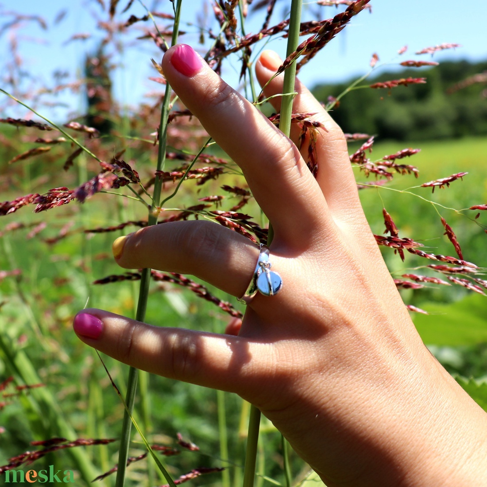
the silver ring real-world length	1.9 cm
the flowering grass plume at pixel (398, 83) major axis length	2.3 cm
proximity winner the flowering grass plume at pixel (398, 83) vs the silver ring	the silver ring
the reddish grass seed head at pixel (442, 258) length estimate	2.7 cm
